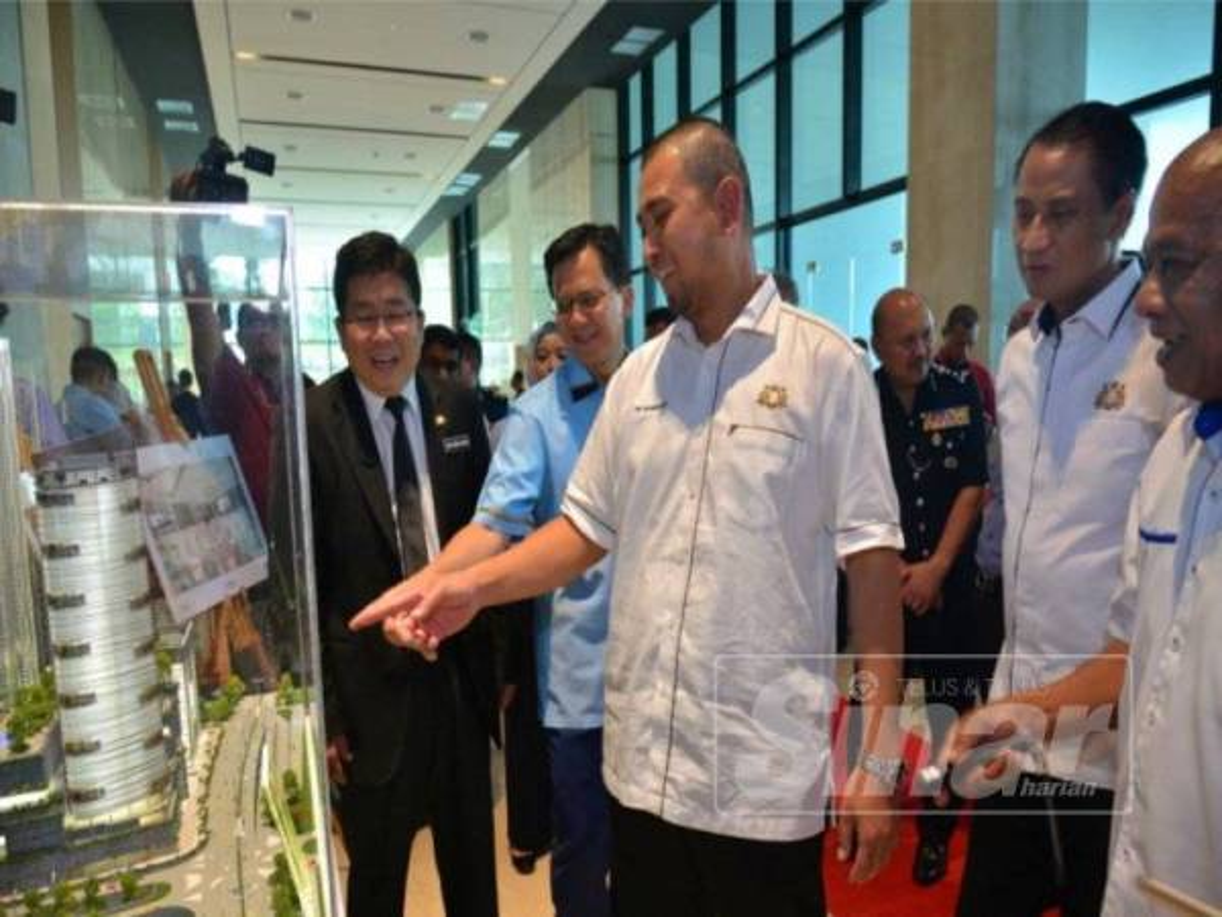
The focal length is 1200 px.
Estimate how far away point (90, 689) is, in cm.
144.3
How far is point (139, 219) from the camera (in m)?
1.539
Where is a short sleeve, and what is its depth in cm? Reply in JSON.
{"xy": [860, 467], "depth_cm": 179.2}
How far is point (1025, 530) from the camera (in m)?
2.002
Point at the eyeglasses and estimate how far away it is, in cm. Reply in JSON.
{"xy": [383, 318], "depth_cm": 221.7}
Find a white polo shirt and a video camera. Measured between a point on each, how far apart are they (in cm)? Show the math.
White polo shirt: pixel (730, 563), depth ≈ 182.8 cm
Video camera: pixel (218, 176), depth ≈ 275.6 cm
Offset in the image plane ≈ 134.5 cm
Depth offset = 275.6 − 182.8 = 92.8 cm
Distance = √(offset in the image plane² + depth offset²) = √(134.5² + 92.8²) = 163.4 cm
